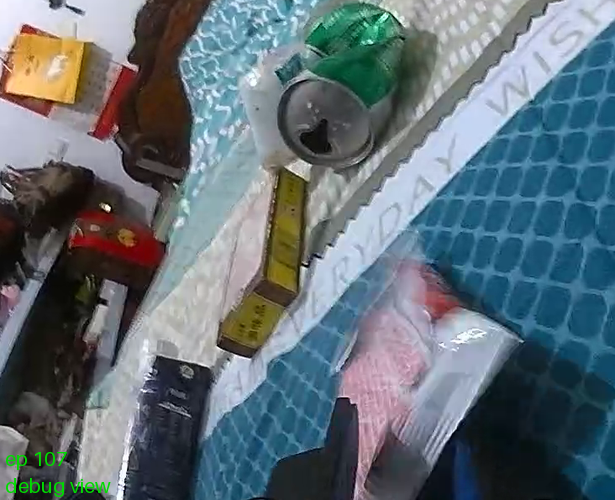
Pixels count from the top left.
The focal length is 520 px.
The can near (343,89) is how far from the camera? 256 mm
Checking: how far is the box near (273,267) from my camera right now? 274 mm
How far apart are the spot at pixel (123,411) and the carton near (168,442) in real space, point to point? 463 mm
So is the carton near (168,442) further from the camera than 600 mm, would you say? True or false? false
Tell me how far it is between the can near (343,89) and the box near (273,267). 98 mm
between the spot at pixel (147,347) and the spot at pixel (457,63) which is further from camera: the spot at pixel (147,347)
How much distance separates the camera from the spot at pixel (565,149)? 139 mm
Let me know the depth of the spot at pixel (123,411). 727 mm
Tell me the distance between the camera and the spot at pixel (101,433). 845 mm
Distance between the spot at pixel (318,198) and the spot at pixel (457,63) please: 120 mm
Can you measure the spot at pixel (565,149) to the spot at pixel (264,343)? 199 mm
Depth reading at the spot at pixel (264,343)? 289 mm
